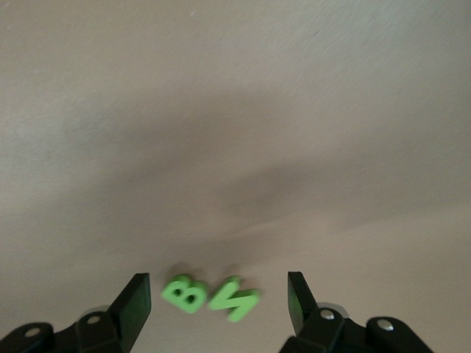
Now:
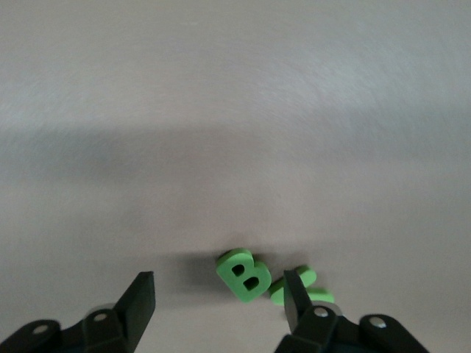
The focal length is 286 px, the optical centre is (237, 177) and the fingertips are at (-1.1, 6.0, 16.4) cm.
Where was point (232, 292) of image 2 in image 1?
[176, 307]
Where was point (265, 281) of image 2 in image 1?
[201, 297]
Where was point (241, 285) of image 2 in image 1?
[181, 302]
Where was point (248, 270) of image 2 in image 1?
[186, 290]
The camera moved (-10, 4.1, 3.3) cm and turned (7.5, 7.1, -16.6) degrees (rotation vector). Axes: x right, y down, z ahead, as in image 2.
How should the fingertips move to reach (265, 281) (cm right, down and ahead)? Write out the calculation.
Same point in image 1: (201, 297)
Lens distortion: small
Corrected for the turn = (201, 297) rotated by (-7.5, -7.1, 16.6) degrees = (119, 326)
Parallax in x = 119 − 265 = -146 px
Pixels from centre = 119 − 237 = -118 px
Depth = (focal length × move right − pixels from centre × move ahead) ÷ parallax = (286 × (-10) − (-118) × 3.3) ÷ (-146) = (-2860 − (-389.4)) ÷ (-146) = -2470.6 ÷ (-146) = 16.9 cm
Right of the camera = (x − centre x) × depth ÷ focal length = (265 − 237) × 16.9 ÷ 286 = 1.7 cm
Down from the camera = (y − centre y) × depth ÷ focal length = (281 − 177) × 16.9 ÷ 286 = 6.1 cm
Offset = (right, down, depth) − fingertips = (1.7, 6.1, 16.9) − (-1.1, 6.0, 16.4) = (2.8, 0.1, 0.5) cm
Between the fingers? maybe
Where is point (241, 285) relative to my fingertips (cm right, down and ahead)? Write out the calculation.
Same point in image 1: (181, 302)
Lens distortion: small
Corrected for the turn = (181, 302) rotated by (-7.5, -7.1, 16.6) degrees = (95, 326)
Parallax in x = 95 − 241 = -146 px
Pixels from centre = 95 − 237 = -142 px
Depth = (focal length × move right − pixels from centre × move ahead) ÷ parallax = (286 × (-10) − (-142) × 3.3) ÷ (-146) = (-2860 − (-468.6)) ÷ (-146) = -2391.4 ÷ (-146) = 16.4 cm
Right of the camera = (x − centre x) × depth ÷ focal length = (241 − 237) × 16.4 ÷ 286 = 0.2 cm
Down from the camera = (y − centre y) × depth ÷ focal length = (285 − 177) × 16.4 ÷ 286 = 6.2 cm
Offset = (right, down, depth) − fingertips = (0.2, 6.2, 16.4) − (-1.1, 6.0, 16.4) = (1.3, 0.2, 0.0) cm
Between the fingers? yes
